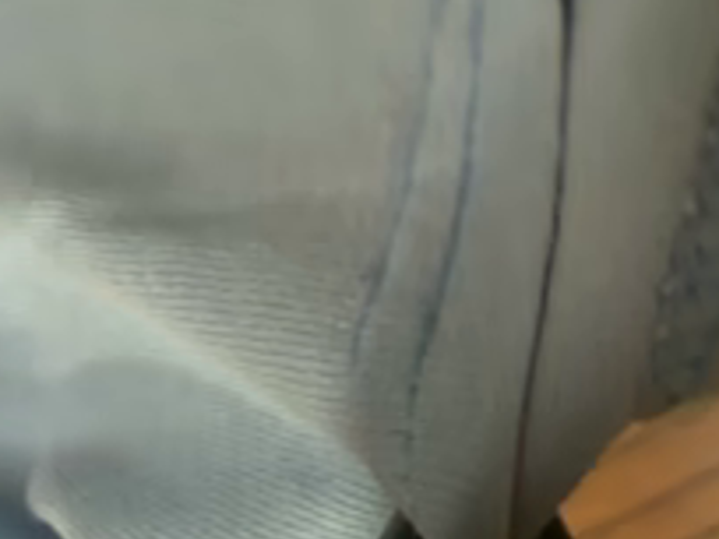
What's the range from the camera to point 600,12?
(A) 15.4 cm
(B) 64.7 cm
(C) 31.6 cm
A
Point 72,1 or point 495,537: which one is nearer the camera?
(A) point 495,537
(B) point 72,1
A
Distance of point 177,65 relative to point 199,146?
1.4 cm.
